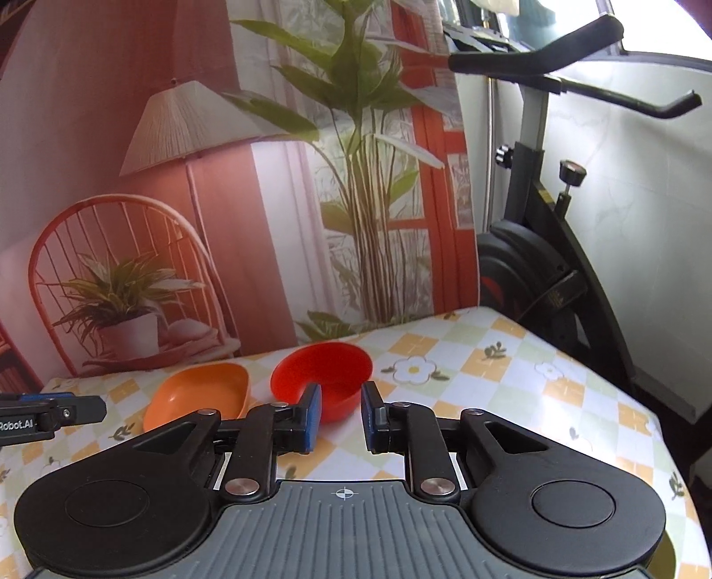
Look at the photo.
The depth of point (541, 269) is 57 centimetres.
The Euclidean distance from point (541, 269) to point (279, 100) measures 57 centimetres.
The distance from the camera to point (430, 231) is 60 centimetres.
